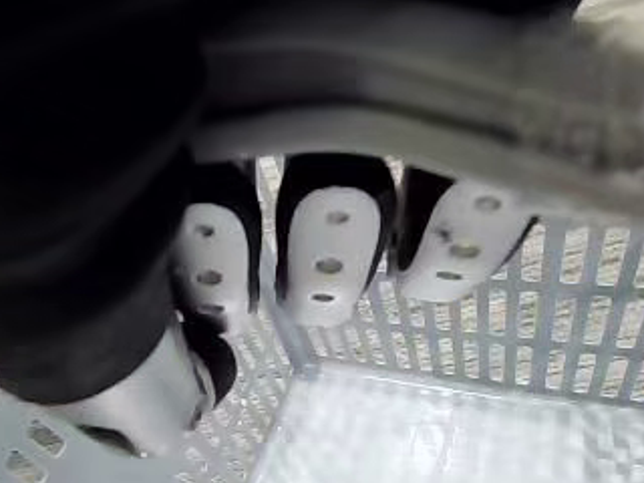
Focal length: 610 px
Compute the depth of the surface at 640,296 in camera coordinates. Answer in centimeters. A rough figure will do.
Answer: 28 cm
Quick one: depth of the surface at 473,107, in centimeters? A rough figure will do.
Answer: 7 cm
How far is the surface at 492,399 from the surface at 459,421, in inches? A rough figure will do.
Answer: 1 in
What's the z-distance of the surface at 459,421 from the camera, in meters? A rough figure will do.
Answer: 0.35 m
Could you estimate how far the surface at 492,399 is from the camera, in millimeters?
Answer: 353 mm
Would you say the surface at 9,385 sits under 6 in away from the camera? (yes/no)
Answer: yes
